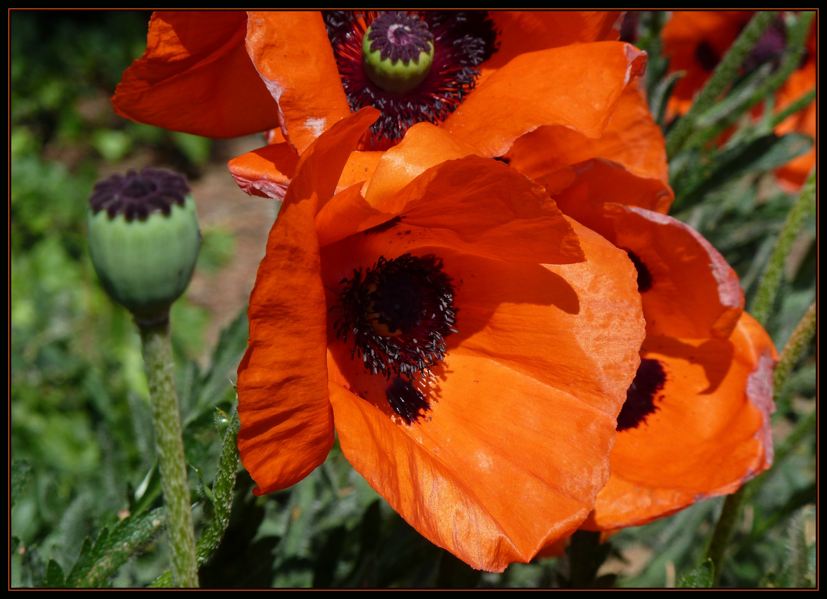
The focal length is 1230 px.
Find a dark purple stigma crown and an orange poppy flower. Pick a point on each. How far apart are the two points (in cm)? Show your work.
Dark purple stigma crown: at (139, 193), depth: about 26.4 cm
Orange poppy flower: at (336, 82), depth: about 30.5 cm
Difference across the image: about 5.0 cm
Depth difference = 30.5 - 26.4 = 4.1 cm
Total distance = sqrt(difference across the image^2 + depth difference^2) = sqrt(5.0^2 + 4.1^2) = 6.5 cm
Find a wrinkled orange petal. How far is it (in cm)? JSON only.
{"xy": [291, 326], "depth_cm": 27.0}
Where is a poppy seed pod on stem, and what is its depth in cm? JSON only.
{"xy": [146, 289], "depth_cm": 26.4}
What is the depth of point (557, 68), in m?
0.309
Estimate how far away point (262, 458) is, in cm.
27.1
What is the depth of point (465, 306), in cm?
33.4
